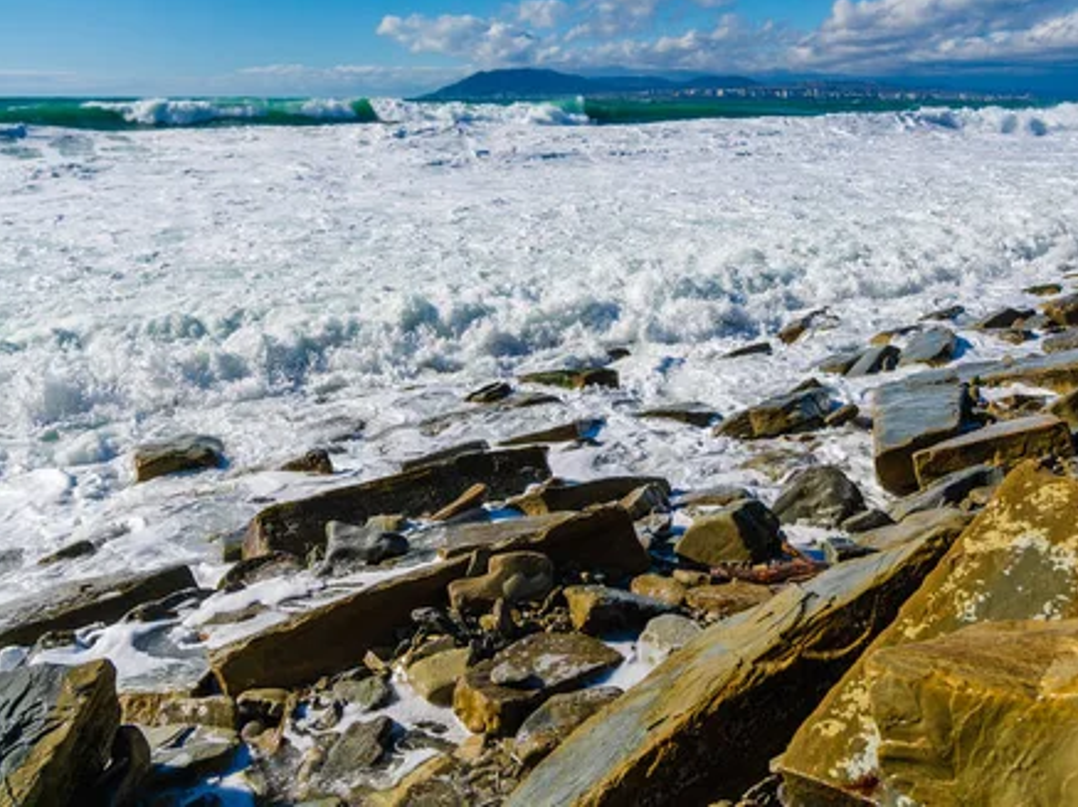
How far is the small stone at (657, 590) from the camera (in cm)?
397.5
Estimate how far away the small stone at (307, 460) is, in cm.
625.8
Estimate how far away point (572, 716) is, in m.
2.957
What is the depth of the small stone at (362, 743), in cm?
315.0
